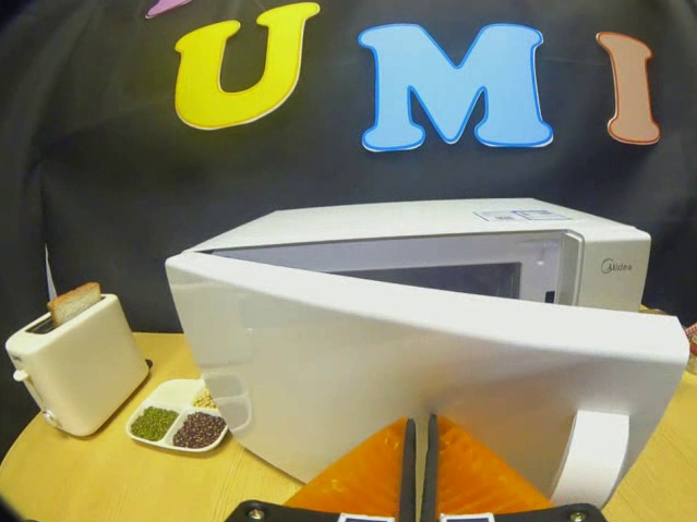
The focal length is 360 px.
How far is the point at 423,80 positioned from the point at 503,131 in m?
0.177

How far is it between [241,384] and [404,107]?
1.805ft

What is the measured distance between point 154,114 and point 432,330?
757 mm

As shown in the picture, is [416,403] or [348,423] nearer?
[416,403]

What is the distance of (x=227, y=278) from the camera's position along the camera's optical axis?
0.639 ft

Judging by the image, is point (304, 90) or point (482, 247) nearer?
point (482, 247)

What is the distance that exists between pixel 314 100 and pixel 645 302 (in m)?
0.804

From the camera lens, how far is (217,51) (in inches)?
22.41

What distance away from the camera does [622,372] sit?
0.086 metres

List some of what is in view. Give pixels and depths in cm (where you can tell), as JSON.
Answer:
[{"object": "toaster", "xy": [76, 376]}, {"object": "microwave", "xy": [420, 311], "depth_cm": 13.1}, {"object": "white handle", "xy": [592, 458], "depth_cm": 8.1}]

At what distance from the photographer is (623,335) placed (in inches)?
3.59

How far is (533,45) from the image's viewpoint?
48.2cm

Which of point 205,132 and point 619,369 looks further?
point 205,132

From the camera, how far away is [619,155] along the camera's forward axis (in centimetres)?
50.4

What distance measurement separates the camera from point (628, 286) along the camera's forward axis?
0.224 metres

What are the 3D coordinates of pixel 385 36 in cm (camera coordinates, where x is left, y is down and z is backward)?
(-3.7, -47.6, -53.2)

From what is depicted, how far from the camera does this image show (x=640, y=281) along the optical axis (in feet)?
0.727

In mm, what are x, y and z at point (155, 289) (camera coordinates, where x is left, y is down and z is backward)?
(415, 59, -675)
